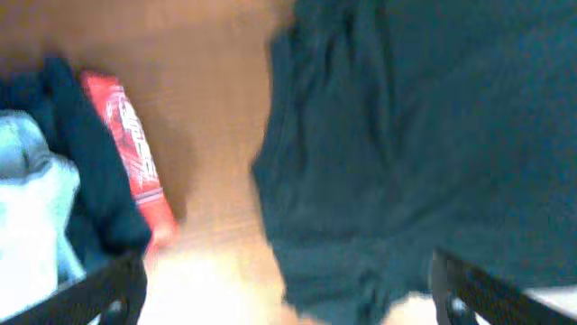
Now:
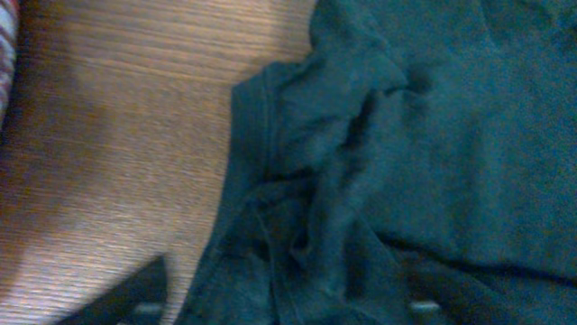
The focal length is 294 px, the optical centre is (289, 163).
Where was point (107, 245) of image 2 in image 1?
[213, 191]
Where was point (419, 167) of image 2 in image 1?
[333, 119]
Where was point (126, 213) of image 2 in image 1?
[215, 177]
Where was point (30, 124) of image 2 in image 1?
[159, 152]
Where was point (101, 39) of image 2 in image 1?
[169, 103]
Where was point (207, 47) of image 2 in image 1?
[219, 91]
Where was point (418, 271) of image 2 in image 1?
on the gripper
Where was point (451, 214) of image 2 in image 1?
[351, 137]
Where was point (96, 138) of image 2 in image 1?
[189, 150]
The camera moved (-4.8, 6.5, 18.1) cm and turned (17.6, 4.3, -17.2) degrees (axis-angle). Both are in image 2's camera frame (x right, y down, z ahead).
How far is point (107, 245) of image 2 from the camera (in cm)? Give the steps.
Match in image 1: (213, 191)
Lens distortion: small
Corrected for the turn = (213, 191) rotated by (-17.6, -4.3, 17.2) degrees = (163, 258)
Parallax in x = 163 − 107 = 56 px
Pixels from centre = 163 − 289 = -126 px
Depth = (focal length × move right − pixels from centre × move ahead) ÷ parallax = (294 × (-4.8) − (-126) × 18.1) ÷ 56 = (-1411.2 − (-2280.6)) ÷ 56 = 869.4 ÷ 56 = 15.5 cm
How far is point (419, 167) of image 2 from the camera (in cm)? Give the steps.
Match in image 1: (333, 119)
Lens distortion: small
Corrected for the turn = (333, 119) rotated by (-17.6, -4.3, 17.2) degrees = (308, 220)
Parallax in x = 308 − 419 = -111 px
Pixels from centre = 308 − 289 = 19 px
Depth = (focal length × move right − pixels from centre × move ahead) ÷ parallax = (294 × (-4.8) − 19 × 18.1) ÷ (-111) = (-1411.2 − 343.9) ÷ (-111) = -1755.1 ÷ (-111) = 15.8 cm
